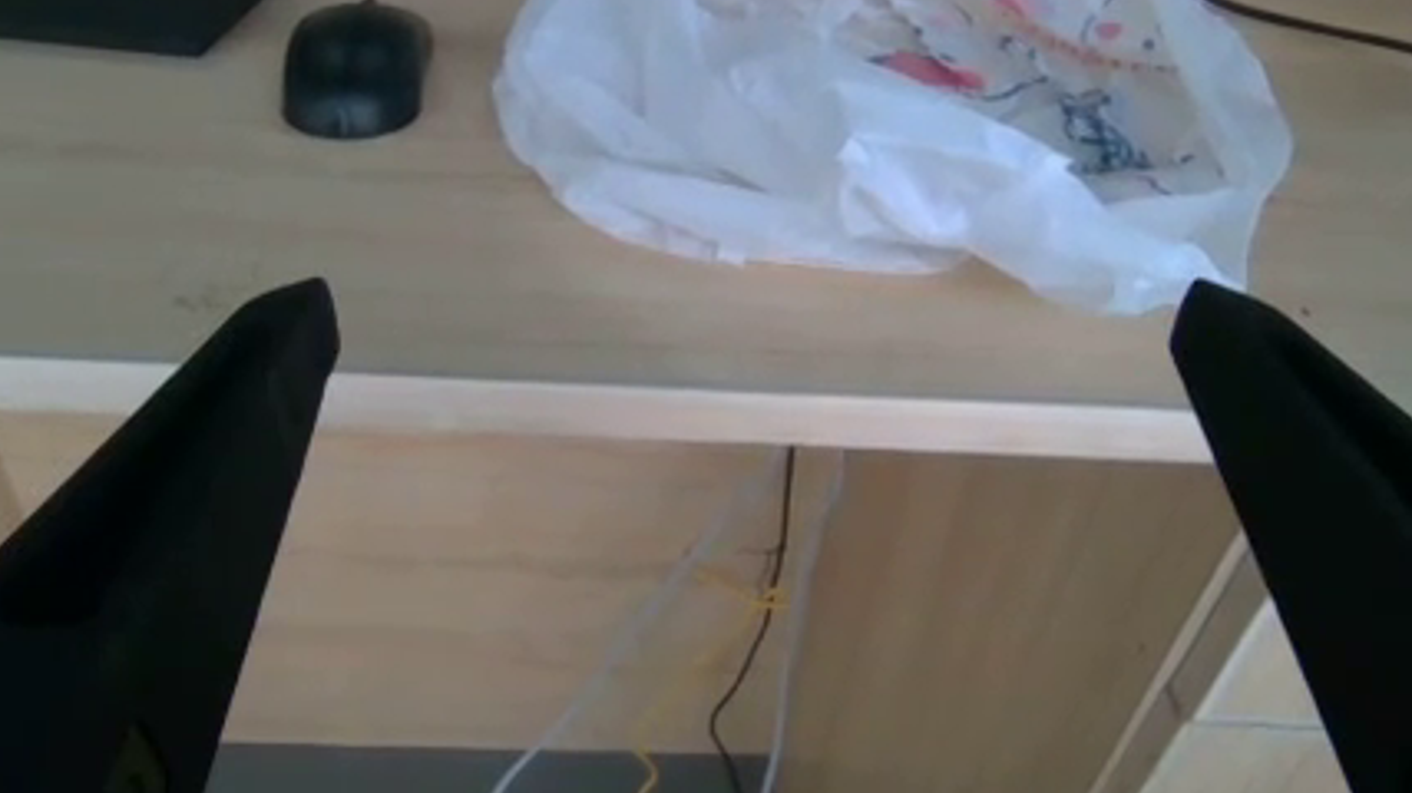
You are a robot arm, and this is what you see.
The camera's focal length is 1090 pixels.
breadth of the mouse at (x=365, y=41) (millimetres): 49
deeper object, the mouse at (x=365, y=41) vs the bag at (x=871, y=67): mouse
